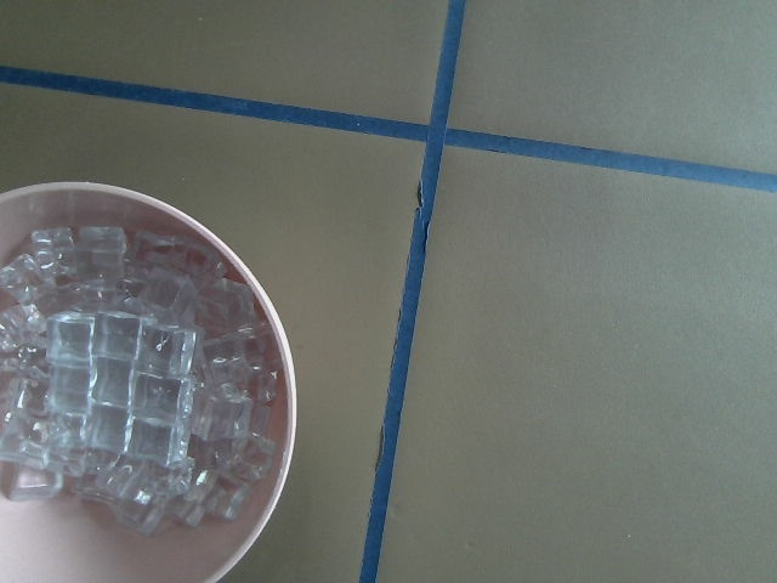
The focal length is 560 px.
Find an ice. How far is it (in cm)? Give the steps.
Pixel: (20, 276)
Opposite edges: (9, 263), (33, 297)
Size in pixels = sqrt((33 - 9)^2 + (297 - 263)^2) = 42 px
Physical size ≈ 2.1 cm
Distance from the camera = focal length * physical size / size in pixels = 560 * 2.1 / 42 = 28.0 cm
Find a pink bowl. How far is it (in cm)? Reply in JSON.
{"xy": [63, 539], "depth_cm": 30.1}
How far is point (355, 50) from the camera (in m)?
0.339
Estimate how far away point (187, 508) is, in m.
0.302
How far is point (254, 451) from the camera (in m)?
0.296
